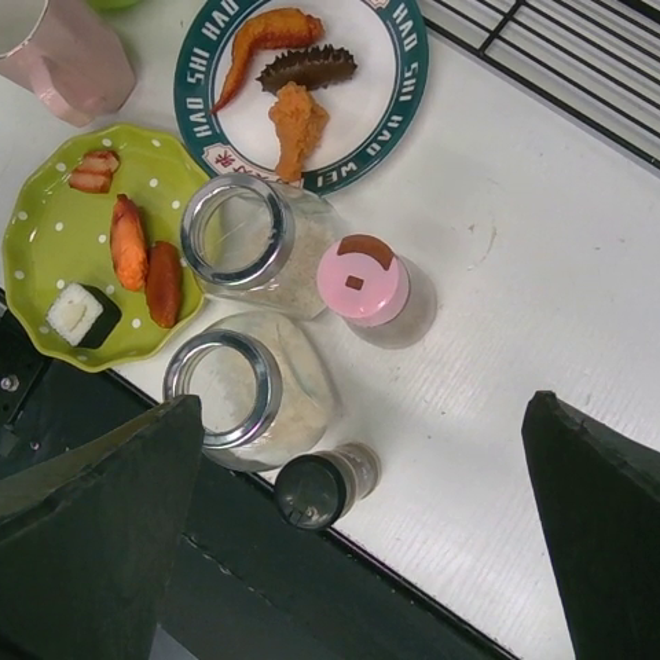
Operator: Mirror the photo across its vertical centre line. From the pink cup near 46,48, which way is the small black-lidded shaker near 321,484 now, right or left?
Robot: Left
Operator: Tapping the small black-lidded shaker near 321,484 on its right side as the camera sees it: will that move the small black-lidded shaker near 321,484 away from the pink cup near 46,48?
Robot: No
